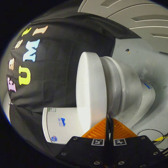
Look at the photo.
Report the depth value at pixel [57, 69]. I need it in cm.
Around 101.4 cm.
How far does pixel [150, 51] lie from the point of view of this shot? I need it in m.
Around 0.366 m.
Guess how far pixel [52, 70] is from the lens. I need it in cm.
Around 100.5 cm.
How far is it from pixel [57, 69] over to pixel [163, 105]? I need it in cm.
Around 118.8 cm.
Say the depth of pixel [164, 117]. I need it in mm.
Around 213 mm.
